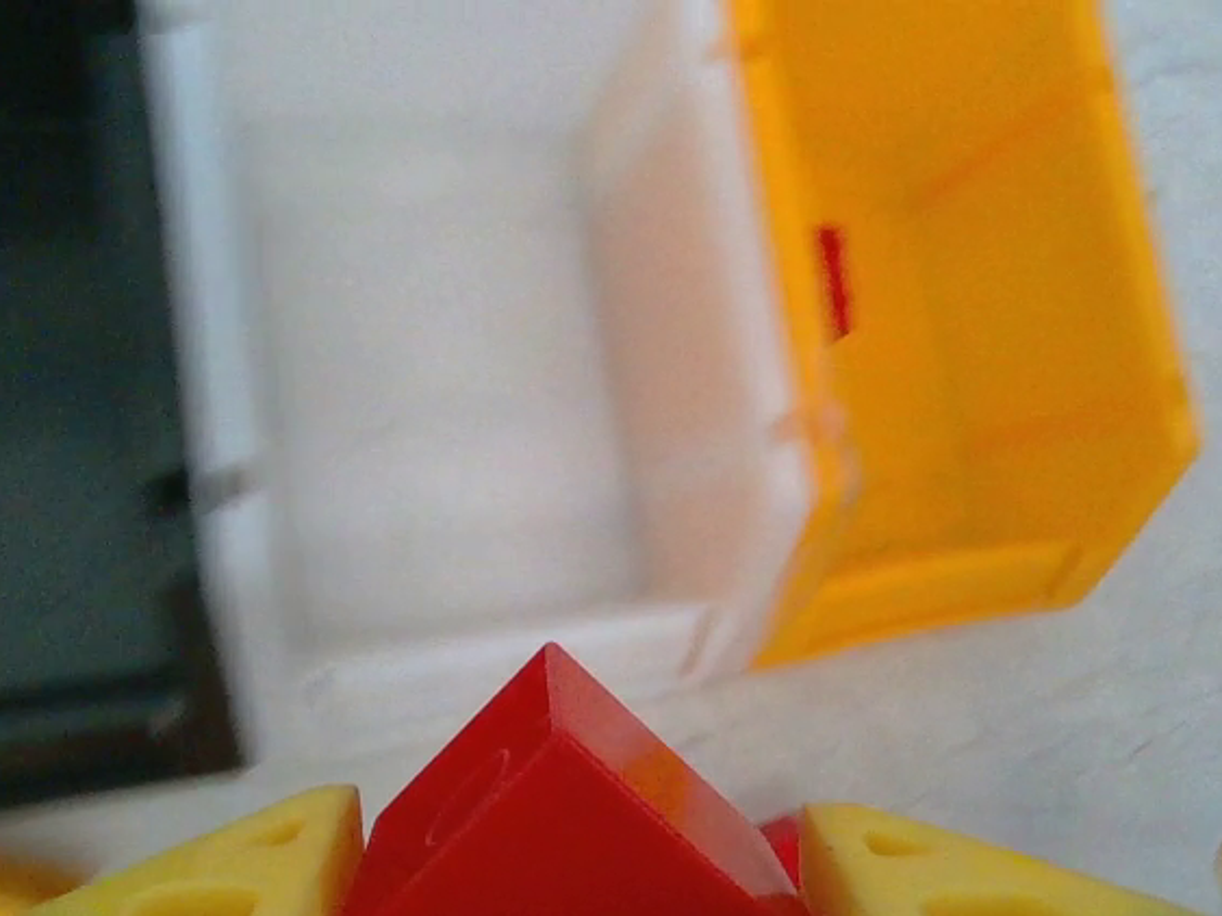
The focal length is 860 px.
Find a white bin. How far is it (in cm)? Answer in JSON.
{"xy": [489, 378], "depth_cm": 24.4}
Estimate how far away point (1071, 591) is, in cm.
25.4
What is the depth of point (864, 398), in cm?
28.2
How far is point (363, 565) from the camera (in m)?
0.226
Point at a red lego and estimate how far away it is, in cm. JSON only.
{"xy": [561, 884], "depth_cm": 7.2}
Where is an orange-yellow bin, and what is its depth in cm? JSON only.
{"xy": [999, 422], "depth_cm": 27.2}
